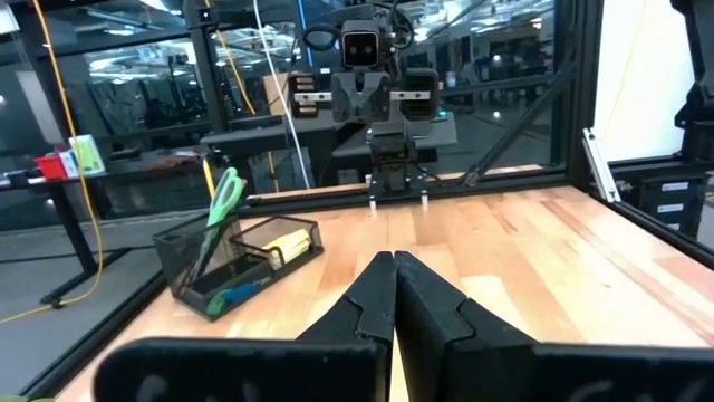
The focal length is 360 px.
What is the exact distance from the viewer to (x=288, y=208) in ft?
2.587

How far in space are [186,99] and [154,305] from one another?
3332 millimetres

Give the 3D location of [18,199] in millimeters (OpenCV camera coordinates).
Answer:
(-3389, -53, 3546)

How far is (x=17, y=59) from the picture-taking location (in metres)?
3.315

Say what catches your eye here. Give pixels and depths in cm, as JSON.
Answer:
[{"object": "green-handled scissors", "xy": [223, 201], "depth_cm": 50.6}]

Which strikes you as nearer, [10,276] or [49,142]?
[10,276]

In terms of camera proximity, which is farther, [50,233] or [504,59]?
[50,233]

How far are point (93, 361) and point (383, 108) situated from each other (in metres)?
0.444

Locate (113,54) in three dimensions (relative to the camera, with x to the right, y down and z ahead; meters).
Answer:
(-2.263, -1.378, 3.275)

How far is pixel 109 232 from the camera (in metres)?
3.419

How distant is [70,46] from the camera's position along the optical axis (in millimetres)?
3273

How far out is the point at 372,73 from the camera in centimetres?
44.2

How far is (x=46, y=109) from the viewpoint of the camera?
3400mm

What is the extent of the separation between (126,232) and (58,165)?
1434 millimetres

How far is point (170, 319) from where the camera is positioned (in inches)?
18.19

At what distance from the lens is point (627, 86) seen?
68.7 centimetres

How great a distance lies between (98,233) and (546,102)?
3.929 metres

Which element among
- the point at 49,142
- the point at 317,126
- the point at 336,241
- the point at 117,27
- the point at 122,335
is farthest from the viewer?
the point at 49,142
